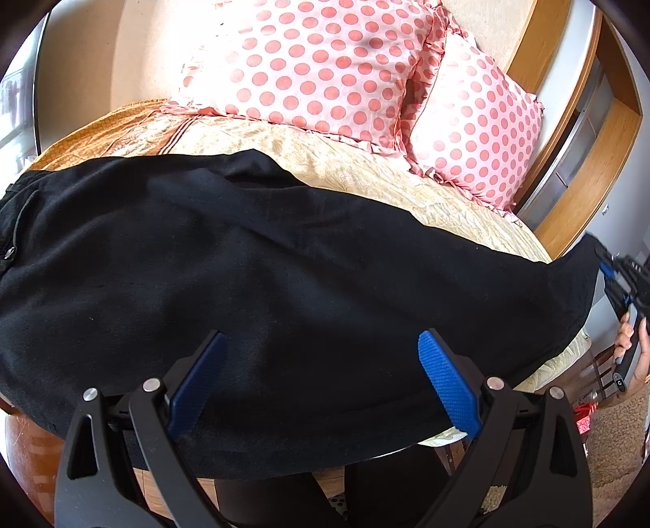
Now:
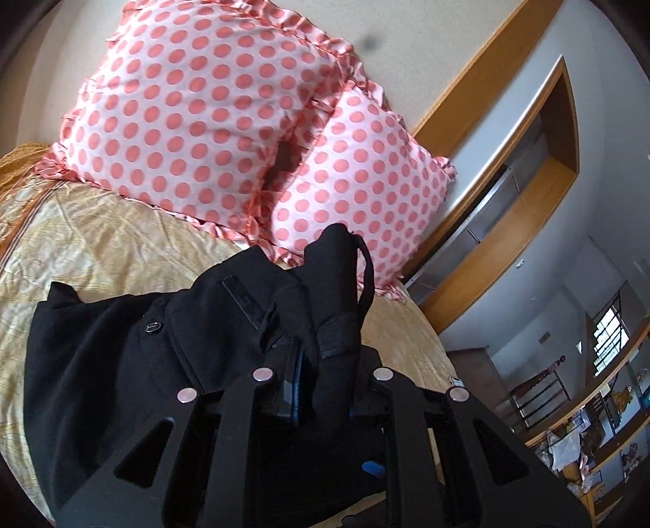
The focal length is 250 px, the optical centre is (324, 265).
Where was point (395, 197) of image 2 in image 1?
[506, 122]
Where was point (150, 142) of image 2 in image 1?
[300, 73]
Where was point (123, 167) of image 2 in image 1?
[274, 95]
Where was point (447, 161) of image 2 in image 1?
[535, 97]
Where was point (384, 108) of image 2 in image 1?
[480, 50]
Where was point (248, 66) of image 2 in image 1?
[372, 15]
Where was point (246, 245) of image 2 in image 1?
[401, 159]
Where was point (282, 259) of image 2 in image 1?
[428, 174]
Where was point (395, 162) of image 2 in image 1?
[501, 93]
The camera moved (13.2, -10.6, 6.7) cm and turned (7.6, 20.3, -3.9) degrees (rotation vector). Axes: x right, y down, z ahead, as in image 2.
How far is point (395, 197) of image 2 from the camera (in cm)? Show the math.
Match in image 1: (506, 122)
Lens distortion: too large to triangulate
Depth ~ 51.0 cm
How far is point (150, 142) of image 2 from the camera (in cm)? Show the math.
Match in image 1: (300, 73)
Lens distortion: too large to triangulate
Depth ~ 29.2 cm
